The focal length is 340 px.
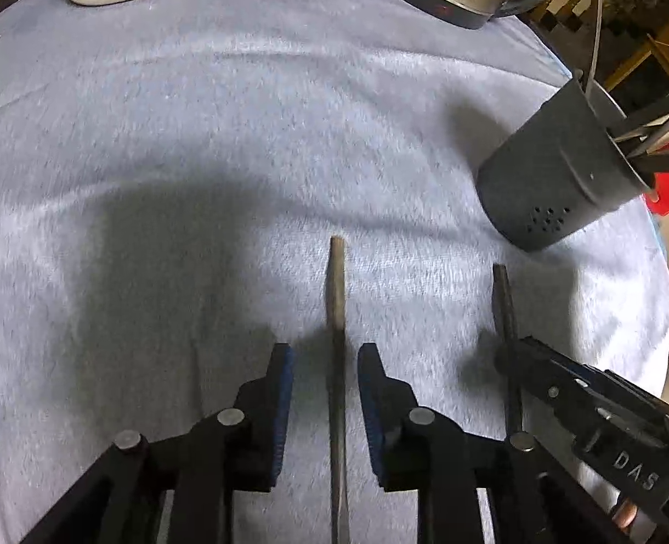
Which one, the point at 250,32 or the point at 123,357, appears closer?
the point at 123,357

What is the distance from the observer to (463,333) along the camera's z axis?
16.7 cm

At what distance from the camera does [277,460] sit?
0.074 meters

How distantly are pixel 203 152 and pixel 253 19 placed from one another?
14.3 centimetres

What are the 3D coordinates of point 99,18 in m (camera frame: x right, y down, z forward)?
(-0.193, -0.212, 0.166)

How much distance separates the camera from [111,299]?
0.402ft

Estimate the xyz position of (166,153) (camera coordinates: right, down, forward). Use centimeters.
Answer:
(-8.5, -6.1, 15.0)

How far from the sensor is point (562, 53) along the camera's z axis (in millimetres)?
1753

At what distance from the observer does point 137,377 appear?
0.117 meters

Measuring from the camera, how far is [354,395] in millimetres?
142

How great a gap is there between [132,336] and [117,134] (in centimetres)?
11.0

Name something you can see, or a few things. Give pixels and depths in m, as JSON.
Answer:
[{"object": "dark grey perforated utensil holder", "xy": [555, 170], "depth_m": 0.144}]

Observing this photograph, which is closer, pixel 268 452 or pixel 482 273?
pixel 268 452

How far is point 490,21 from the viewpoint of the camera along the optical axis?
34.0cm

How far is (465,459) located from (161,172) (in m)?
0.168

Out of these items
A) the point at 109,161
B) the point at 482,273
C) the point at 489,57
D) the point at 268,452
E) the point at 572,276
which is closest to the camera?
the point at 268,452

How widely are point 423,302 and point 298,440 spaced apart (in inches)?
3.51

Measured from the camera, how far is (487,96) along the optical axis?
0.816 feet
